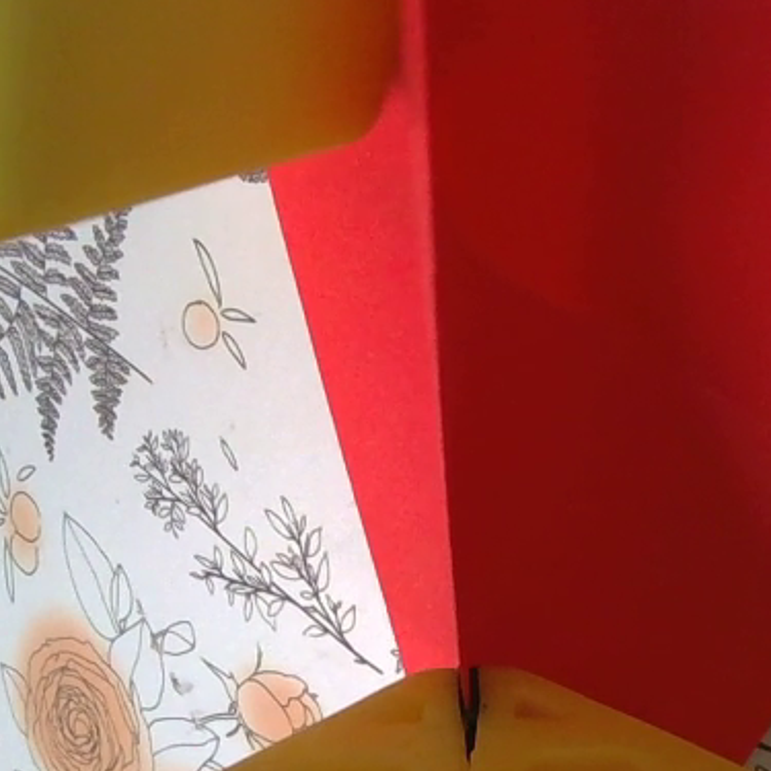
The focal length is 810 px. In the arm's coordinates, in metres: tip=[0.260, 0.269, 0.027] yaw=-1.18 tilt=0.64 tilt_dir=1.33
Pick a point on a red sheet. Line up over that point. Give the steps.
Red sheet: at (751, 184)
Where the gripper would land: (520, 669)
Gap right in the picture ≈ 0.028 m
Gap up in the picture ≈ 0.059 m
Picture right, in the arm's axes = (cos(yaw), sin(yaw)) = (cos(-1.18), sin(-1.18)) = (0.381, -0.925)
Picture up, in the arm's axes = (-sin(yaw), cos(yaw)) = (0.925, 0.381)
Move = gap right × picture right + gap up × picture up = 0.028 × (0.381, -0.925) + 0.059 × (0.925, 0.381) = (0.065, -0.003) m
New position = tip + move = (0.260, 0.269) + (0.065, -0.003) = (0.325, 0.266) m
Length of the move = √(0.065² + (-0.003)²) = 0.065 m
Lined up already (within 0.02 m)? 0.065 ≥ 0.02, so no
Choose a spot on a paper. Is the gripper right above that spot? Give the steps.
Paper: at (85, 570)
Where the gripper would land: (520, 669)
Gap right in the picture ≈ -0.095 m
Gap up in the picture ≈ 0.000 m
Picture right, in the arm's axes = (cos(yaw), sin(yaw)) = (cos(-1.18), sin(-1.18)) = (0.381, -0.925)
Picture up, in the arm's axes = (-sin(yaw), cos(yaw)) = (0.925, 0.381)
Move = gap right × picture right + gap up × picture up = -0.095 × (0.381, -0.925) + 0.000 × (0.925, 0.381) = (-0.036, 0.088) m
New position = tip + move = (0.260, 0.269) + (-0.036, 0.088) = (0.224, 0.357) m
Length of the move = √((-0.036)² + 0.088²) = 0.095 m
Lined up (within 0.02 m)? 0.095 ≥ 0.02, so no
